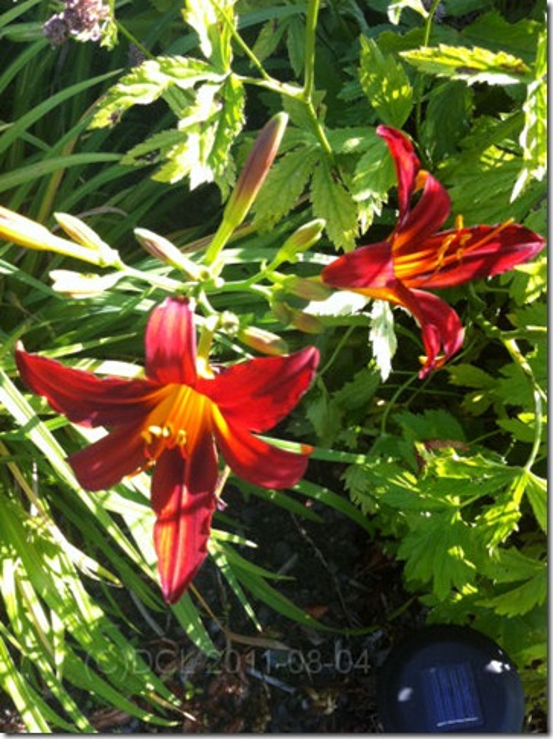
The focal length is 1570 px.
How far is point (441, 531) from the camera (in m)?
0.70
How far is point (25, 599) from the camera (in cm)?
78.6
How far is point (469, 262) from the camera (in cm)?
60.0
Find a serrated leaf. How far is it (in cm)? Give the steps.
Location: (533, 125)
Opposite edges: (514, 200), (544, 32)
Size in the image = sqrt((544 - 514)^2 + (200 - 32)^2) = 171 px
True size: about 6.5 cm
Distance from the camera = focal length * true size / size in the image = 1570 * 6.5 / 171 = 59.7 cm
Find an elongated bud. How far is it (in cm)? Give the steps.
Location: (247, 186)
Opposite edges: (212, 273), (282, 113)
Size in the image = sqrt((282 - 212)^2 + (273 - 113)^2) = 175 px
True size: about 6.5 cm
Distance from the camera = focal length * true size / size in the image = 1570 * 6.5 / 175 = 58.3 cm
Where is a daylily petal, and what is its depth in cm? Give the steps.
Location: (183, 515)
Opposite edges: (172, 602), (206, 435)
Size in the image = sqrt((206 - 172)^2 + (602 - 435)^2) = 170 px
True size: about 6.4 cm
Distance from the camera = focal length * true size / size in the image = 1570 * 6.4 / 170 = 59.1 cm
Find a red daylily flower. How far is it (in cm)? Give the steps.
Location: (180, 430)
Opposite edges: (25, 381), (305, 463)
Size in the image = sqrt((305 - 25)^2 + (463 - 381)^2) = 292 px
True size: about 10.7 cm
Distance from the camera = focal length * true size / size in the image = 1570 * 10.7 / 292 = 57.5 cm
